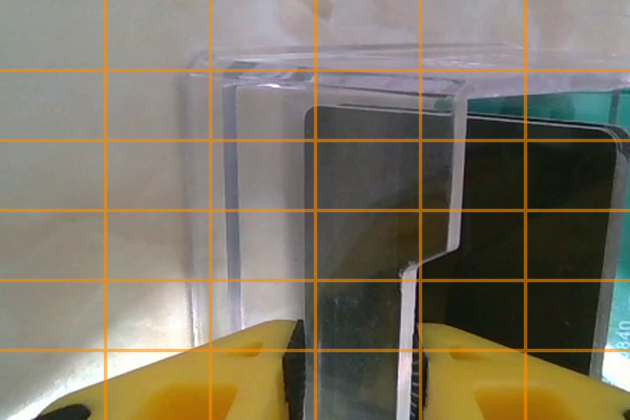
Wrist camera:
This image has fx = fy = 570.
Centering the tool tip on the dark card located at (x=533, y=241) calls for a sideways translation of 0.029 m to the right.
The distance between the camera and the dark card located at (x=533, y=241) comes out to 0.092 m.
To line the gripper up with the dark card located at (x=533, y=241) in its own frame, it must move 0.017 m up.
